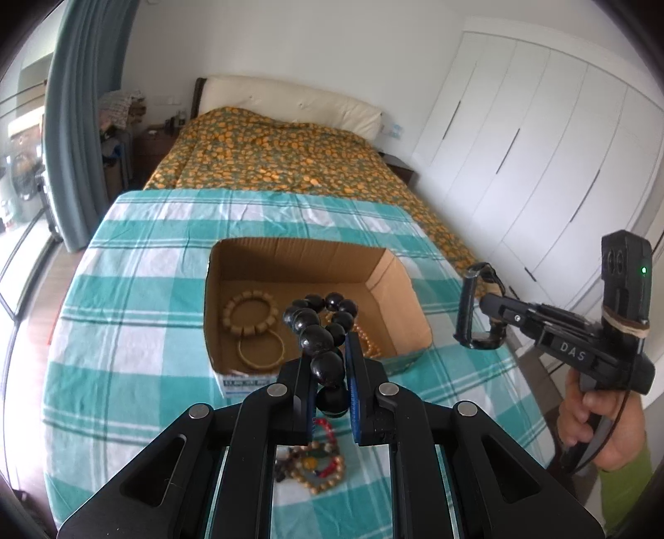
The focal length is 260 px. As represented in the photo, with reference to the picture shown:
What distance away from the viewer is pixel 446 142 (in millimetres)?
1983

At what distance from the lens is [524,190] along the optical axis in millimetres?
1353

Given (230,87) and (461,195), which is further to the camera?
(461,195)

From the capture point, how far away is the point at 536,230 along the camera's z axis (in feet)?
4.291

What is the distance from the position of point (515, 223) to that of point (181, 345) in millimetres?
1982

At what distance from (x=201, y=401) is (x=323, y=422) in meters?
0.143

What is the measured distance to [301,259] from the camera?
0.376 m

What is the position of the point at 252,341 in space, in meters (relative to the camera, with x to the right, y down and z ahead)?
(-0.099, 0.086, 0.311)

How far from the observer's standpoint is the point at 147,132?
54.59 inches

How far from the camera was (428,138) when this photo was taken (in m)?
2.174

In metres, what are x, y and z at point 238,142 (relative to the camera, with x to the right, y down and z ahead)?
(-0.591, -0.855, 1.431)

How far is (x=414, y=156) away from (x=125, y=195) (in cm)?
261.6

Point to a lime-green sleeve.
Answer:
(627, 485)

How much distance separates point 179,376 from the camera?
247 mm

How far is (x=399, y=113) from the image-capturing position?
2.044m

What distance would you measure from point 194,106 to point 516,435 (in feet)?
7.883

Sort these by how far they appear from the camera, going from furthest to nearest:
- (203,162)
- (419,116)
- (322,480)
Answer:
(419,116), (203,162), (322,480)

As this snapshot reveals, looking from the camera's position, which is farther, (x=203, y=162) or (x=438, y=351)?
(x=203, y=162)
